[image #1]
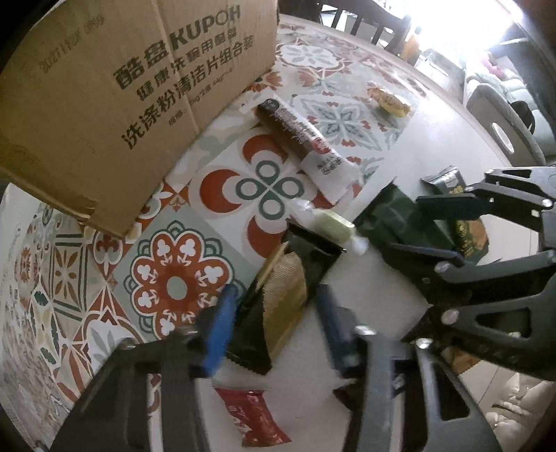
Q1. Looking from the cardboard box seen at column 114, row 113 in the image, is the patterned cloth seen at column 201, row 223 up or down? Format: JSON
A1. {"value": "down"}

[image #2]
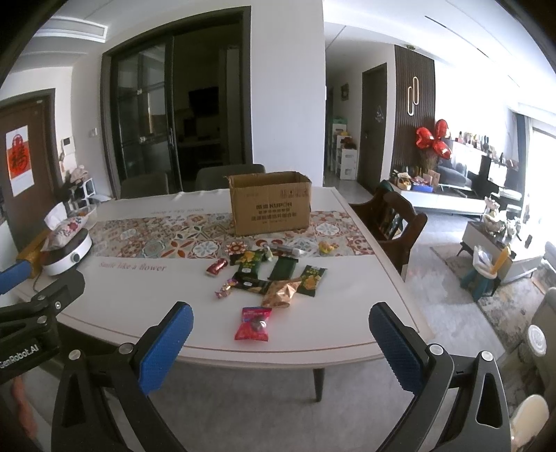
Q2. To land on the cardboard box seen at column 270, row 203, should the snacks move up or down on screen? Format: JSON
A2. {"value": "up"}

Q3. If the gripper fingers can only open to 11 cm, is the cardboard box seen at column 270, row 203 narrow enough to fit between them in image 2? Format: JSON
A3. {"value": false}

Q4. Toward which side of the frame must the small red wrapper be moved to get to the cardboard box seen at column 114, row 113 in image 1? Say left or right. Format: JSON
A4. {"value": "left"}

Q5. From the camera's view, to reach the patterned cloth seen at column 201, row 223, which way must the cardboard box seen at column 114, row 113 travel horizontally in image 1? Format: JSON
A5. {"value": "right"}

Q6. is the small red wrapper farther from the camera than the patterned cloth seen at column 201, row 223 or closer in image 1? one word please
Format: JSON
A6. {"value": "closer"}

